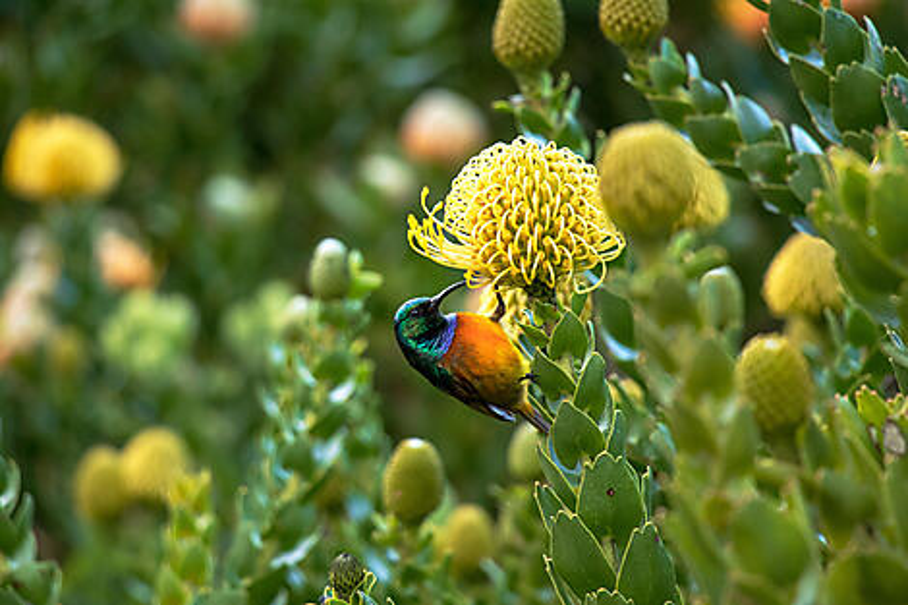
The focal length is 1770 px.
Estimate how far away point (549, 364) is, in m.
0.841
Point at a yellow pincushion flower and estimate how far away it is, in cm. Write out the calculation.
Position in the image: (520, 219)
Endpoints: (410, 227), (607, 215)
Size in the image = √((607 - 410)² + (227 - 215)²) = 197 px
Physical size ≈ 9.6 cm
Depth = focal length · physical size / size in the image = 1770 · 9.6 / 197 = 86.3 cm
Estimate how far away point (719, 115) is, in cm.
97.5
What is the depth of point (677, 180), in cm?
64.3
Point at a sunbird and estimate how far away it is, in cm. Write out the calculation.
Position in the image: (466, 356)
Endpoints: (402, 304), (547, 422)
Size in the image = √((547 - 402)² + (422 - 304)²) = 187 px
Physical size ≈ 9.5 cm
Depth = focal length · physical size / size in the image = 1770 · 9.5 / 187 = 89.9 cm
